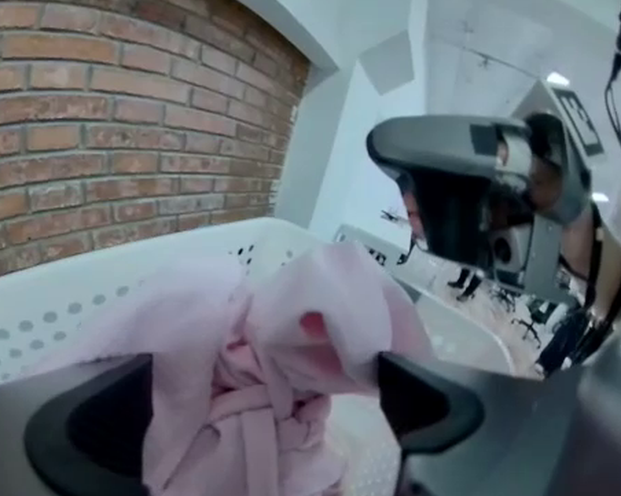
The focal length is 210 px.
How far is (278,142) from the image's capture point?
76.1cm

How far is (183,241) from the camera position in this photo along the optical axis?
130 mm

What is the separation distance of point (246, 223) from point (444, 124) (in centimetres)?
16.9

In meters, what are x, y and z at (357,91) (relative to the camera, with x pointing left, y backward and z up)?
(-0.212, -0.734, 0.627)

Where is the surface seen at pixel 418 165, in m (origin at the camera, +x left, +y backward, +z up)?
(-0.064, -0.115, 0.048)

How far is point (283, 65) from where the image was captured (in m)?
0.591

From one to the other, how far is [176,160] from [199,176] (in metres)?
0.092

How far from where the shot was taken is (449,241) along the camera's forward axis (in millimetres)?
141

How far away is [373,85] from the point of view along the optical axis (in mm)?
831

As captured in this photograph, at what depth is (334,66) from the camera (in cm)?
64.5

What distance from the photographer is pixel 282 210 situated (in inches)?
36.34

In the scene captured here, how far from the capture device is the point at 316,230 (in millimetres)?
960

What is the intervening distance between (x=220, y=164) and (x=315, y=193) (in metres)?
0.395

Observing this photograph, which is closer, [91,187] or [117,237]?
[91,187]

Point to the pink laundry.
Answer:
[241,491]

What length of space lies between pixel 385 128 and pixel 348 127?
0.805 m

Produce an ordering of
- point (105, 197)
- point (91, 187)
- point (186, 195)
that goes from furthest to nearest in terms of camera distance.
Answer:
point (186, 195), point (105, 197), point (91, 187)

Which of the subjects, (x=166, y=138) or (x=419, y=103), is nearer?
(x=166, y=138)
